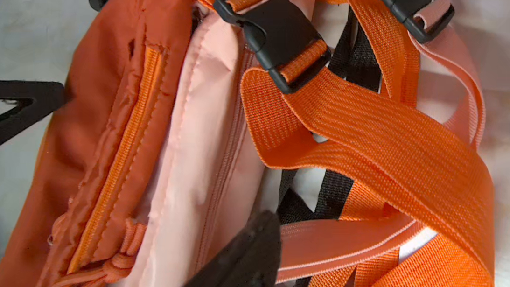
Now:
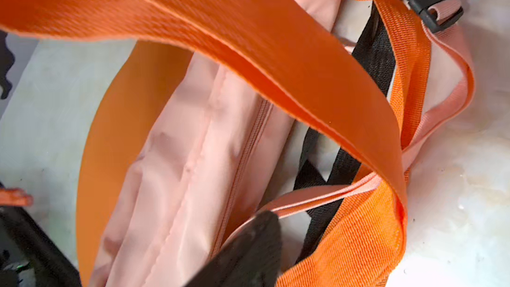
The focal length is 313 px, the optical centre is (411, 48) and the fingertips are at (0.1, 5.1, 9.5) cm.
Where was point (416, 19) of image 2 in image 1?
[401, 26]
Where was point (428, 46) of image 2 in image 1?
[417, 55]
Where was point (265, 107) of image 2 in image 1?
[234, 138]
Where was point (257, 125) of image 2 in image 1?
[226, 161]
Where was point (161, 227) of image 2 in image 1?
out of view
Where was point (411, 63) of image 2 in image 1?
[398, 73]
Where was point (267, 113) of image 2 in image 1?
[237, 146]
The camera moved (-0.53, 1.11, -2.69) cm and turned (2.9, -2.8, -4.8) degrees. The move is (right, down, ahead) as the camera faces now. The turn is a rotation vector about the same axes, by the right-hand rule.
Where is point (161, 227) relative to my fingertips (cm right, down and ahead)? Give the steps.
Match in image 1: out of view, so can't triangulate
Depth by eye ≈ 20.3 cm
Right of the camera ≈ -16.2 cm
Down from the camera ≈ 10.8 cm
From the fingertips = (right, down, depth) − fingertips = (-16.2, 10.8, 20.3) − (0.1, 5.1, 9.5) = (-16.3, 5.7, 10.8) cm
Between the fingers? no
